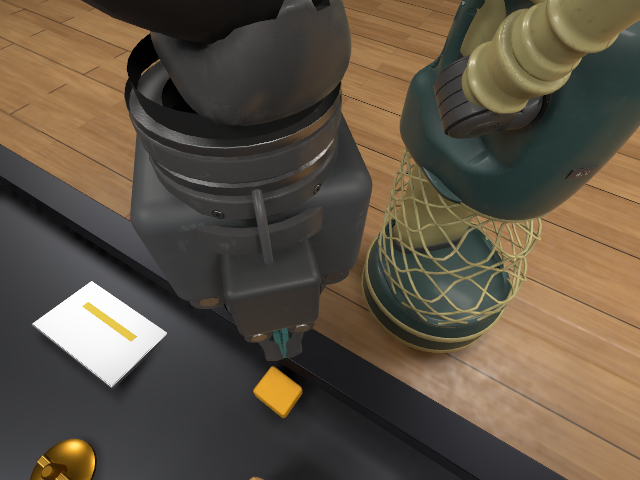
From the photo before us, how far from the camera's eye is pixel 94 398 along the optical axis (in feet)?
1.50

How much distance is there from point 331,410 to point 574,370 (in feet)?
4.49

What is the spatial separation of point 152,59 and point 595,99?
28.90 inches

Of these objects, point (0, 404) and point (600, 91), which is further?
point (600, 91)

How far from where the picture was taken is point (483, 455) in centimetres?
39.4

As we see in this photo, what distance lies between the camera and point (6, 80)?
238.3 cm

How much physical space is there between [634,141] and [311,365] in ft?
8.92

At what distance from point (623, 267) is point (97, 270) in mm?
2071

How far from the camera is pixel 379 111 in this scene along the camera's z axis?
2303 mm

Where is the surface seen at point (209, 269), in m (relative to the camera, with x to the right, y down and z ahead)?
(-0.041, 0.011, 0.134)

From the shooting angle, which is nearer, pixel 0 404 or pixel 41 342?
pixel 0 404

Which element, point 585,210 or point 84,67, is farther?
point 84,67

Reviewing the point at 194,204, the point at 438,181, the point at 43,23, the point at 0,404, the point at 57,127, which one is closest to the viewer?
the point at 194,204

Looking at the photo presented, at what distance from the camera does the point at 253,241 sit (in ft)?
0.38

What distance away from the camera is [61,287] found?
0.55 meters

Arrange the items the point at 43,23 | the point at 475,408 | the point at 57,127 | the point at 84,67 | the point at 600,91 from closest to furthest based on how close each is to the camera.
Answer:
the point at 600,91 < the point at 475,408 < the point at 57,127 < the point at 84,67 < the point at 43,23

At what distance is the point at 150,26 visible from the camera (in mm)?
68

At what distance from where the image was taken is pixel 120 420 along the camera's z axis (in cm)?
44.4

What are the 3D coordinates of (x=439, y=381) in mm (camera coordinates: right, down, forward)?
(447, 529, 1348)

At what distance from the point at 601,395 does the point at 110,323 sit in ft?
5.38

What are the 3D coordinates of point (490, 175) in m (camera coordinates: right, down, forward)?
(0.376, -0.142, 0.795)

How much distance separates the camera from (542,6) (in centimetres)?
47.7

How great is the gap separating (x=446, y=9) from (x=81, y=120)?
3059mm
